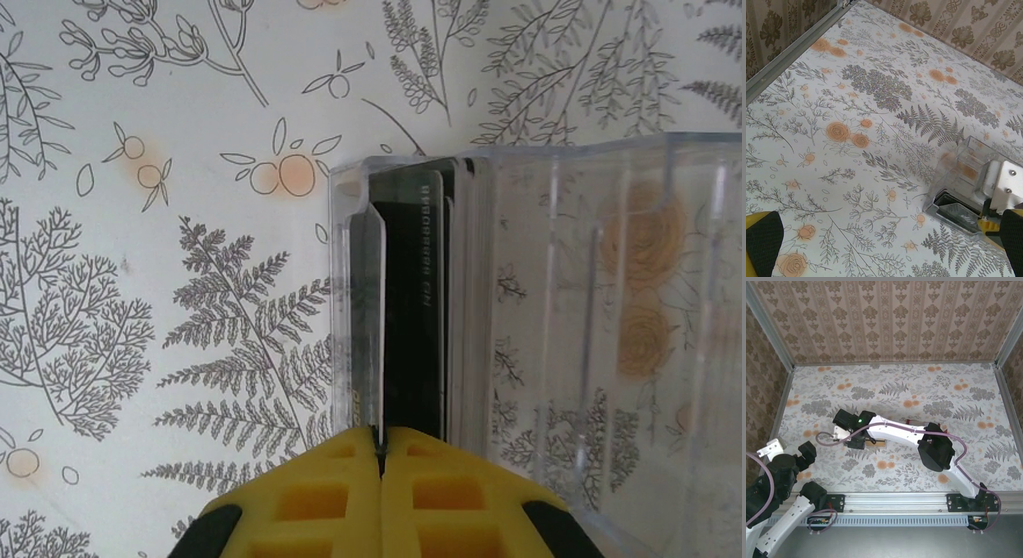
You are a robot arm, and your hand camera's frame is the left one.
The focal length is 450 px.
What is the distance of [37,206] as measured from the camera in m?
0.128

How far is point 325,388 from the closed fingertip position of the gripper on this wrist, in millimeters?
62

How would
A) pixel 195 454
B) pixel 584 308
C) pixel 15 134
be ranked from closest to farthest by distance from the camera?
pixel 15 134 → pixel 195 454 → pixel 584 308

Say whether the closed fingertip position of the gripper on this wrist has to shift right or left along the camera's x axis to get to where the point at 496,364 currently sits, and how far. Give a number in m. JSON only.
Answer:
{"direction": "right", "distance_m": 0.043}

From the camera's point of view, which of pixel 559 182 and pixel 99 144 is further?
pixel 559 182

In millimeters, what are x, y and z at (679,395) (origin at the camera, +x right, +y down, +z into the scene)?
(125, 48, 183)

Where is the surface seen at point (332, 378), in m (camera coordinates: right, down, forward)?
(-0.014, 0.034, 0.153)

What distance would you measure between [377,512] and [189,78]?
0.127 m

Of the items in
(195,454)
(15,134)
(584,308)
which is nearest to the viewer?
(15,134)

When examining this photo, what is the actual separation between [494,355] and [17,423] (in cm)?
15.5

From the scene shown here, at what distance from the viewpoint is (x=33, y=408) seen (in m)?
0.135

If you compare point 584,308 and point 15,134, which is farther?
point 584,308

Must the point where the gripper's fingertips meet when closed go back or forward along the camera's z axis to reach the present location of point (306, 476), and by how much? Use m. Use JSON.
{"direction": "back", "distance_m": 0.022}

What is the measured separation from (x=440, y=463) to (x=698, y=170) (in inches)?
6.46

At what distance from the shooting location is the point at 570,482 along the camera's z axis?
17.9 centimetres

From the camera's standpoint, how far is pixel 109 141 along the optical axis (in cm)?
13.0

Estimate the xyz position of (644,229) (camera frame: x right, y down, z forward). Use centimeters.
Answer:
(10.2, -1.8, 16.9)

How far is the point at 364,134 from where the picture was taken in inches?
5.66

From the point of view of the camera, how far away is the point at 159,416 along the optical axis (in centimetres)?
14.3

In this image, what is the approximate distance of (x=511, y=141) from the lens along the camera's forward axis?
0.154m

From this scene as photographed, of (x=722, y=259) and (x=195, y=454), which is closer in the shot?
(x=195, y=454)

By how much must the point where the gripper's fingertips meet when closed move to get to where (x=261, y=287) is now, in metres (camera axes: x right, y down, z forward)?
(-0.037, -0.033, 0.051)

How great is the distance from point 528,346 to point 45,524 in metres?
0.170

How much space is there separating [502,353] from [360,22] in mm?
120

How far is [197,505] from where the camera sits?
14.9 cm

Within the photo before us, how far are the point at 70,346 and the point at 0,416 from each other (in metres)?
0.029

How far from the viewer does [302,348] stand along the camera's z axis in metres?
0.150
